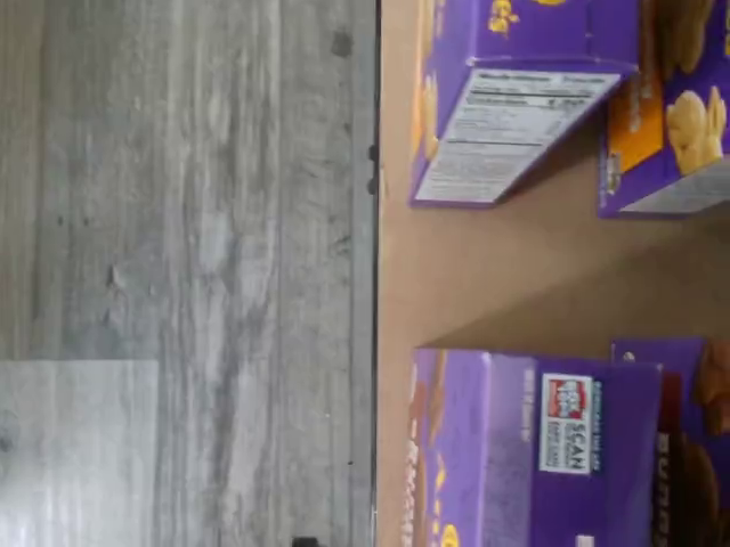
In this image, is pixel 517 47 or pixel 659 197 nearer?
pixel 517 47

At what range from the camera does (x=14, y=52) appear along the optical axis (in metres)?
0.455

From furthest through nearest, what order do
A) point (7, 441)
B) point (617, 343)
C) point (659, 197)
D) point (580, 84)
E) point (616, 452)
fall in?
point (7, 441) → point (617, 343) → point (659, 197) → point (580, 84) → point (616, 452)

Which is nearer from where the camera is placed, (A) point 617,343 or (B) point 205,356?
(A) point 617,343

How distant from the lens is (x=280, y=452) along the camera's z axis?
17.26 inches

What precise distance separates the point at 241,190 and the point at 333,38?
12.1 cm

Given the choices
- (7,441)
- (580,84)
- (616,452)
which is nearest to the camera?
(616,452)

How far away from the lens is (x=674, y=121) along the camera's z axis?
0.966ft

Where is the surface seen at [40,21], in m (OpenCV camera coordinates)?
(-0.221, -0.175, 0.458)

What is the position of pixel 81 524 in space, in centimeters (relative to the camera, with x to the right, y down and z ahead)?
(-18.2, 14.8, 43.0)

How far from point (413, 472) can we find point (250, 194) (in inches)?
9.01

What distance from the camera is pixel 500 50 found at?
7.36 inches

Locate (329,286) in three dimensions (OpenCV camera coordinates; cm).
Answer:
(-3.0, 0.0, 44.9)

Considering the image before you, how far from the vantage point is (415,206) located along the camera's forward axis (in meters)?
0.384

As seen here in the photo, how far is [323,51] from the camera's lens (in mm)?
462

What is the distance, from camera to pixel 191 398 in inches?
17.28

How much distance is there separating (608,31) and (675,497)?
0.651 feet

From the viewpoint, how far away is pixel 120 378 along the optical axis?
1.438 feet

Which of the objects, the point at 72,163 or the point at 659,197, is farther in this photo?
the point at 72,163

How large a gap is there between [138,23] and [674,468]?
0.414m

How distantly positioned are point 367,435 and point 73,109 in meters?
0.286

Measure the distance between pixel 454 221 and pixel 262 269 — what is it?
0.448 ft

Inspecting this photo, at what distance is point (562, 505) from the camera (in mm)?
173
